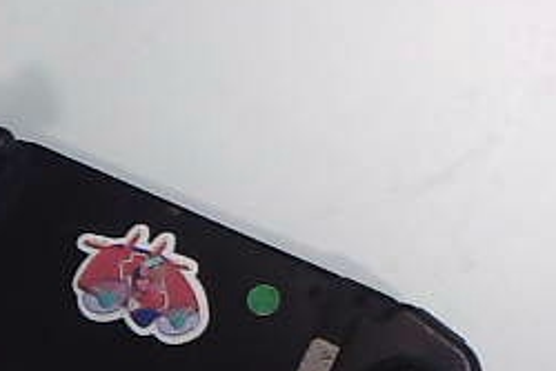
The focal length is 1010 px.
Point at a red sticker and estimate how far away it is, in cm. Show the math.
Pixel: (143, 281)
Edges: (82, 260), (209, 301)
Size in the image = sqrt((209 - 82)^2 + (301 - 260)^2) = 133 px
True size: about 4.3 cm
Distance = focal length * true size / size in the image = 1010 * 4.3 / 133 = 32.7 cm
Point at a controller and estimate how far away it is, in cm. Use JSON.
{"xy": [94, 334], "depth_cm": 30.5}
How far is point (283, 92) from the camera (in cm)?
38.3
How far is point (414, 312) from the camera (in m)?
0.296
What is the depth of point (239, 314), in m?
0.306
